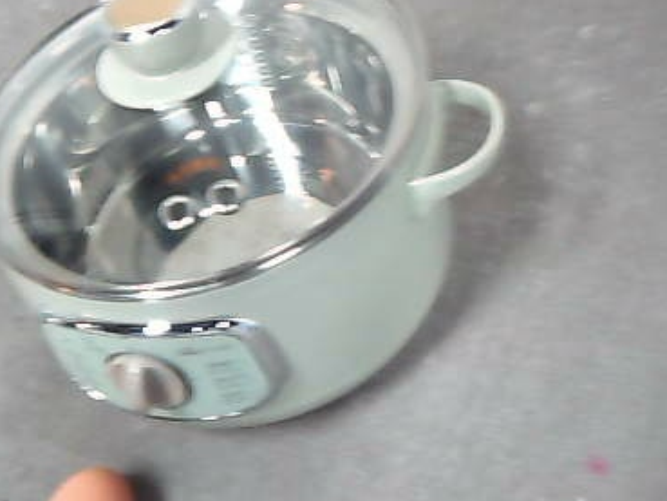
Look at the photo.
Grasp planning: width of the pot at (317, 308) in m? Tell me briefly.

Around 0.246m, I'd say.

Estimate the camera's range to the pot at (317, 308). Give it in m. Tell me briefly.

It's about 0.371m away.

